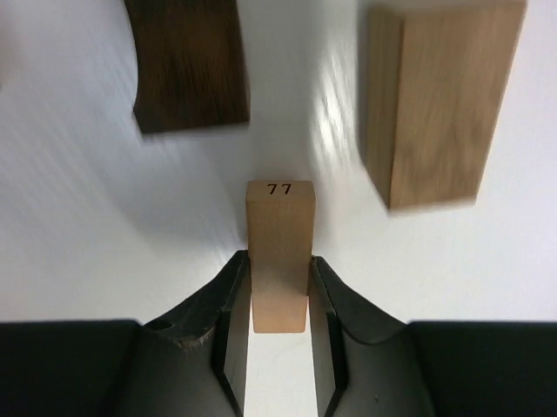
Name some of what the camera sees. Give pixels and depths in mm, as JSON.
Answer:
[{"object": "larger tan block", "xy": [436, 103], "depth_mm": 93}, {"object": "white tabletop", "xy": [70, 200], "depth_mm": 136}, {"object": "dark brown block", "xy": [187, 65], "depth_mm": 89}]

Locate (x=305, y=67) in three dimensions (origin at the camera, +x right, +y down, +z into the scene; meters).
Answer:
(0.007, -0.048, 0.113)

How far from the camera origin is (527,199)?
0.515 ft

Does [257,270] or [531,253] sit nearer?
[257,270]

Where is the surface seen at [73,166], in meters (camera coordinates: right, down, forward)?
(-0.079, -0.017, 0.127)

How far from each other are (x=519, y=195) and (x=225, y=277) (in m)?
0.137

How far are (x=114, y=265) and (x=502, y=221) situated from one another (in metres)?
0.186

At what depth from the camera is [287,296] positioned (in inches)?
5.55

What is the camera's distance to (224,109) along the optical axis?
96mm

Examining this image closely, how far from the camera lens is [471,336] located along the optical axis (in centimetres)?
3.3

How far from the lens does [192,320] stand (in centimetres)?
7.8

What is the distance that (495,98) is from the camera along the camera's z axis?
0.093 m

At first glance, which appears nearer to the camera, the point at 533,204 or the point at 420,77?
the point at 420,77

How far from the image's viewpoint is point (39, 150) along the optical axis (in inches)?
4.81

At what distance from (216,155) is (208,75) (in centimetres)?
4.2

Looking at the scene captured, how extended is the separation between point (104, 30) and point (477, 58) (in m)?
0.106

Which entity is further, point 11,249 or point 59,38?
point 11,249

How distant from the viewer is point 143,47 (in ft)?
0.281
